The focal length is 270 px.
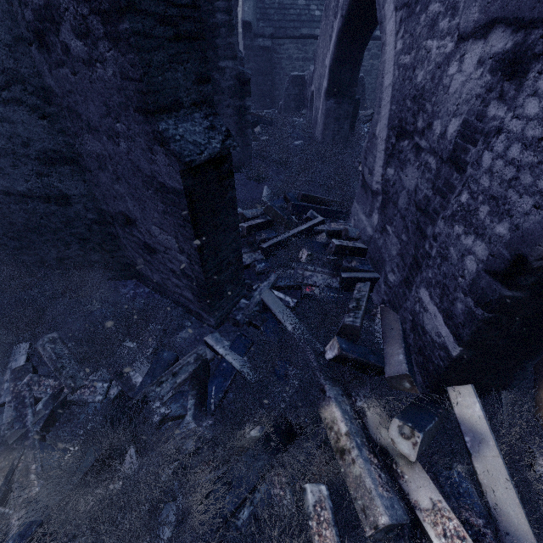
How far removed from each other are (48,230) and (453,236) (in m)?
4.62

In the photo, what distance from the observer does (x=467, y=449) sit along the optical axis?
2.20m

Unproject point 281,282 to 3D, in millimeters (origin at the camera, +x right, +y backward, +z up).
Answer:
(147, -4082, -172)

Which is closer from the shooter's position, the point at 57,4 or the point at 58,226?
the point at 57,4

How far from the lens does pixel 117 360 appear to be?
2877mm

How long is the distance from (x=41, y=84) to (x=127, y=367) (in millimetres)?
2853

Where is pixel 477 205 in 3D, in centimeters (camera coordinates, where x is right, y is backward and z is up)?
(148, -196, 47)

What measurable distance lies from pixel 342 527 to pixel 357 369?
4.02 ft

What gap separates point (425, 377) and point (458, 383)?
10.3 inches

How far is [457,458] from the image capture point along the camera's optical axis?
2.13m

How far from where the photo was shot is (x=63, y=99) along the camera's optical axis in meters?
2.52

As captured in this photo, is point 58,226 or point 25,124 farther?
point 58,226

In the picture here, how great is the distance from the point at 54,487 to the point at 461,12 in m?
4.91

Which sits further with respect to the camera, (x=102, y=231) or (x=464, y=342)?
(x=102, y=231)

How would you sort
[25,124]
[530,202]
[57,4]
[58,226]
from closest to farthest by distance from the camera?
[530,202] → [57,4] → [25,124] → [58,226]

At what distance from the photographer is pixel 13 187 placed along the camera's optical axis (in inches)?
125

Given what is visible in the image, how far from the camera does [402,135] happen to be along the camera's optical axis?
10.4 ft

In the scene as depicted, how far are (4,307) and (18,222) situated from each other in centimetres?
108

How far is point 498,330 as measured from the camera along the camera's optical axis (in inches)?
77.0

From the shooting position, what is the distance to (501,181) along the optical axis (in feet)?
5.74

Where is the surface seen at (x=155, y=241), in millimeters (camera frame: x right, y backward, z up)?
(-1296, -3039, 337)

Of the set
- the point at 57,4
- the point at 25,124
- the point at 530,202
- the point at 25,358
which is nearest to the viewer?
the point at 530,202

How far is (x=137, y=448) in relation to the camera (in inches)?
93.4
